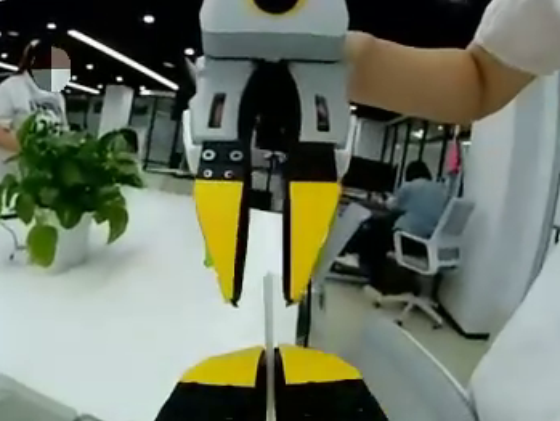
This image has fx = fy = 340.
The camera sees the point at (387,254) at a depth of 2760 mm.
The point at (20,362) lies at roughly 301 mm from the camera.
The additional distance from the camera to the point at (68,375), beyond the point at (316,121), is 169 mm.
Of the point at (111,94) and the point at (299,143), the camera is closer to the point at (299,143).
